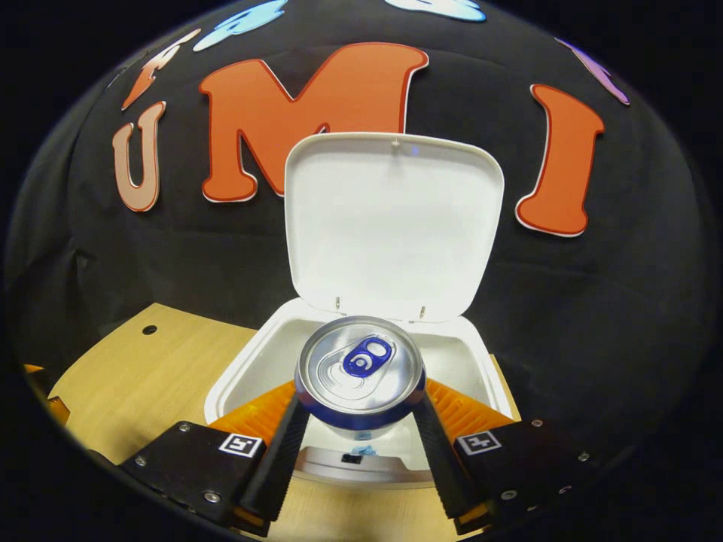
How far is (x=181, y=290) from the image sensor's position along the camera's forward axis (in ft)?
1.715

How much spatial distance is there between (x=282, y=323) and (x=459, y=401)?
168 mm

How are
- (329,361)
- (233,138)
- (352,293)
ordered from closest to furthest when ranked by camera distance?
(329,361) < (352,293) < (233,138)

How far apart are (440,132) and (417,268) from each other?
20.5cm

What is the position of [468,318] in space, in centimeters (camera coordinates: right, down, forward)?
(20.4, 10.0, 42.2)

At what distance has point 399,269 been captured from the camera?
216mm

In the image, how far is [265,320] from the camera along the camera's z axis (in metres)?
0.523

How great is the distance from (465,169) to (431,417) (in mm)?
190

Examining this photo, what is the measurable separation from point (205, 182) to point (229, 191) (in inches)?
2.19

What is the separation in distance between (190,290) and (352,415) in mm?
614

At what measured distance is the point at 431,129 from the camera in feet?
0.803

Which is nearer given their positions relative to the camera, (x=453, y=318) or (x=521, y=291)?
(x=453, y=318)

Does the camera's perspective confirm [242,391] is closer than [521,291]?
Yes

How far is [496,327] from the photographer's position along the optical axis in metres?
0.426

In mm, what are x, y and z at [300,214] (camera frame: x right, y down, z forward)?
(-55, -58, 208)

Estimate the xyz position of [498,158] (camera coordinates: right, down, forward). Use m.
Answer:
(0.182, -0.171, 0.250)

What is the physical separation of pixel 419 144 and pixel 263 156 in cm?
23.0

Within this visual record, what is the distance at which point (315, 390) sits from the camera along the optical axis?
0.316 feet

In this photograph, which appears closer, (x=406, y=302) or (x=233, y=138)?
(x=406, y=302)

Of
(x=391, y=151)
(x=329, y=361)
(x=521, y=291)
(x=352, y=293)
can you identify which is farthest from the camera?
(x=521, y=291)

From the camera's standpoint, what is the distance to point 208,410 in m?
0.104

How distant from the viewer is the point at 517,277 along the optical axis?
1.146ft

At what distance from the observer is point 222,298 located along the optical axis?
0.503m
